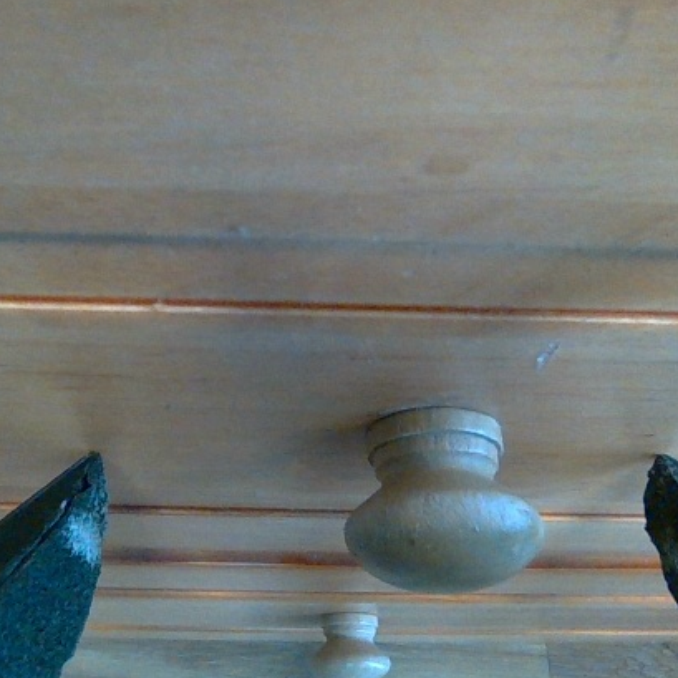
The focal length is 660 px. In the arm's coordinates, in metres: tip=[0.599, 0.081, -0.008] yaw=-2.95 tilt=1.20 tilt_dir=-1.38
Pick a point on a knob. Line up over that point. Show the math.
Knob: at (443, 498)
Going straight down, the gripper lands at: (362, 467)
Gap right in the image: about 0.008 m
Gap up in the image: about -0.014 m
Image right, in the arm's axes = (cos(yaw), sin(yaw)) = (cos(-2.95), sin(-2.95)) = (-0.982, -0.190)
Image up, in the arm's axes = (-sin(yaw), cos(yaw)) = (0.190, -0.982)
Move = gap right * image right + gap up * image up = 0.008 * (-0.982, -0.190) + (-0.014) * (0.190, -0.982) = (-0.011, 0.012) m
New position = tip + move = (0.599, 0.081) + (-0.011, 0.012) = (0.588, 0.093) m
Length of the move = sqrt((-0.011)^2 + 0.012^2) = 0.016 m
Lined up before the move (within 0.02 m)? 0.016 < 0.02, so yes
